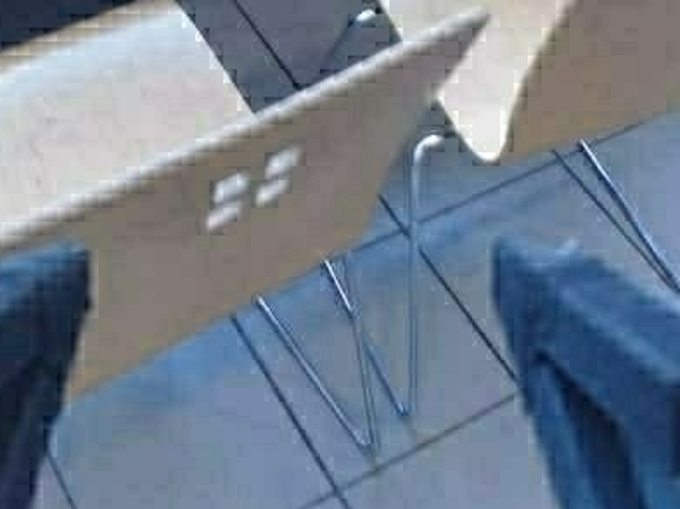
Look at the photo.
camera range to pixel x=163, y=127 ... 1.12 m
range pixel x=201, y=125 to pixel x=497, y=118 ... 0.31 m
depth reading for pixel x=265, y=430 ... 1.41 m
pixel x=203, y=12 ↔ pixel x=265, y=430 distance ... 0.67 m
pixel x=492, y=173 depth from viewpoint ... 1.64 m
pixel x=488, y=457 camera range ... 1.43 m
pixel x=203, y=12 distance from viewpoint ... 1.73 m
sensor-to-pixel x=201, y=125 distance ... 1.13 m
